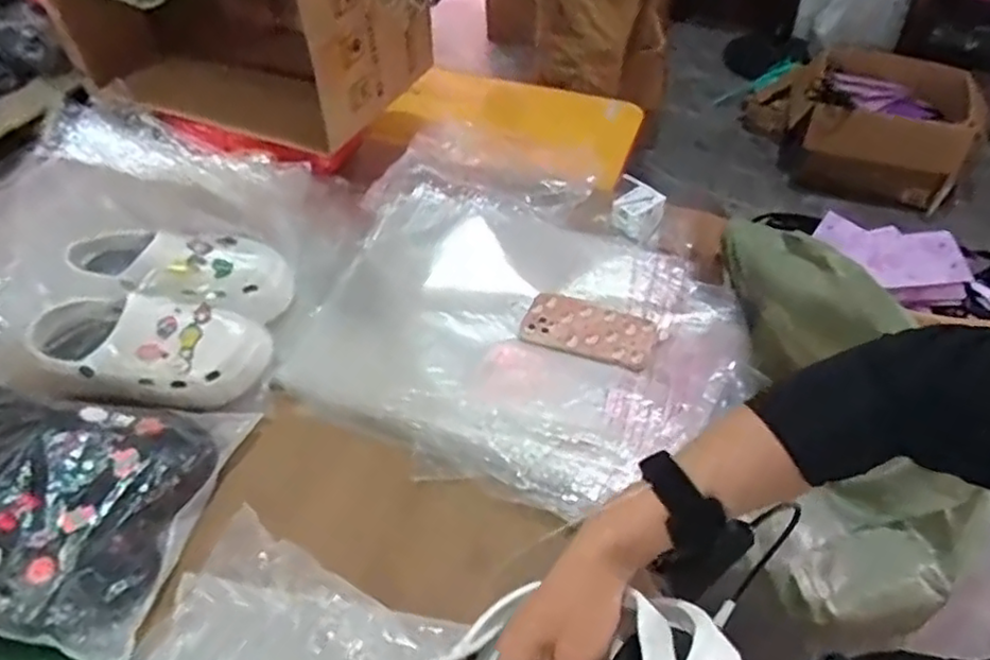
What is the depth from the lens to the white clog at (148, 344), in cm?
75.7
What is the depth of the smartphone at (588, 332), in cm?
87.0
